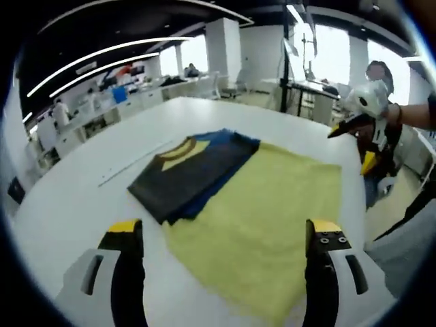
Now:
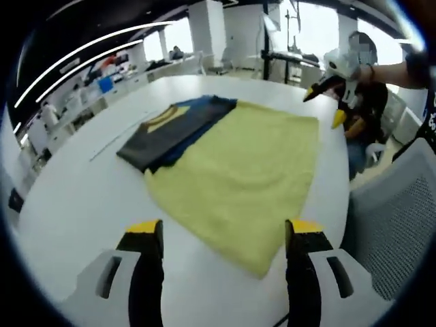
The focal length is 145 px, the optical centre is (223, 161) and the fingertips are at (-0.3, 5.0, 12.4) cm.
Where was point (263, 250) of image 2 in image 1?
[282, 305]
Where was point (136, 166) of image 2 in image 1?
[152, 213]
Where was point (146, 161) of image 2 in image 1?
[163, 210]
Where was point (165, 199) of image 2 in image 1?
[187, 258]
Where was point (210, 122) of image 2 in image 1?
[232, 168]
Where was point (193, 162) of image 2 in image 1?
[215, 218]
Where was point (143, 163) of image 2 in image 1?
[160, 213]
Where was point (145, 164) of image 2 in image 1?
[162, 215]
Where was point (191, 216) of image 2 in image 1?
[215, 278]
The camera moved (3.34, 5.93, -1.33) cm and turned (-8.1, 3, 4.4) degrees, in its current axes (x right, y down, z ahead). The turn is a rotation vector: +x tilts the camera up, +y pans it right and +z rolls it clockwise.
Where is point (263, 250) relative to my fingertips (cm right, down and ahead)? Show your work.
In image 1: (282, 305)
Lens distortion: too large to triangulate
Depth by eye ~ 13.6 cm
Right of the camera ~ 4.5 cm
Down from the camera ~ 10.0 cm
Offset = (right, down, depth) - fingertips = (4.5, 10.0, 13.6) - (-0.3, 5.0, 12.4) = (4.8, 5.0, 1.2) cm
Is that point where the fingertips would close? no
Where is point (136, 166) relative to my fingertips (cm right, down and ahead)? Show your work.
In image 1: (152, 213)
Lens distortion: too large to triangulate
Depth by eye ~ 24.0 cm
Right of the camera ~ -16.4 cm
Down from the camera ~ 1.1 cm
Offset = (right, down, depth) - fingertips = (-16.4, 1.1, 24.0) - (-0.3, 5.0, 12.4) = (-16.1, -3.9, 11.6) cm
Is that point where the fingertips would close? no
